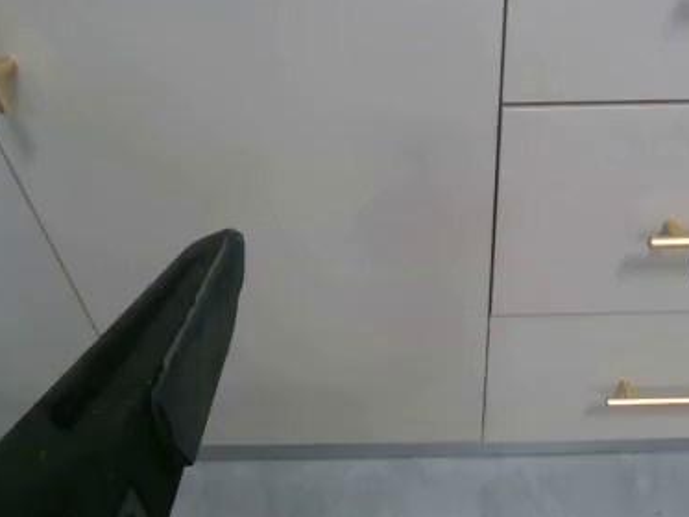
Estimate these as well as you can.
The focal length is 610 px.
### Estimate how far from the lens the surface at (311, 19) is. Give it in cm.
It's roughly 44.4 centimeters from the lens.

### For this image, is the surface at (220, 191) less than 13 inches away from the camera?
No

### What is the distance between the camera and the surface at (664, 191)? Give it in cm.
The surface at (664, 191) sits about 50.1 centimeters away.

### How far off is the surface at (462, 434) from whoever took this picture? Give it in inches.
Roughly 31.4 inches from the viewpoint.

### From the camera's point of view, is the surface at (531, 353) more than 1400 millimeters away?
No

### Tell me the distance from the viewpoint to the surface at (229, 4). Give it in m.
Maybe 0.445 meters.

